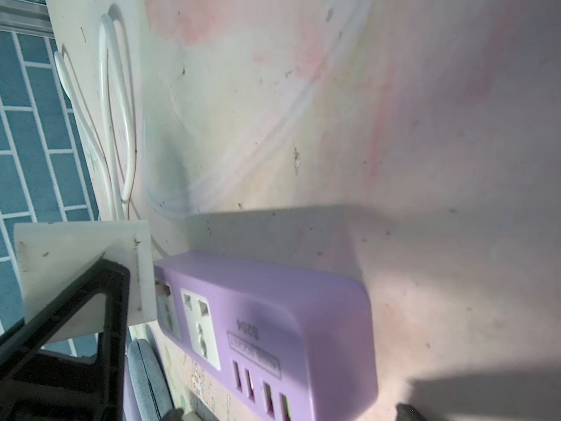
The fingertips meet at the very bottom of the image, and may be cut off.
For the TCP to aim directly at the white charger block @ (56, 248), the required in-plane correction is 9.6 centimetres to the left and 3.5 centimetres up.
The lateral offset of the purple power strip @ (271, 325) from the gripper fingertips is 0.4 centimetres to the left.
Going by the hand-eye camera, the hand must shift toward the purple power strip @ (271, 325) up.
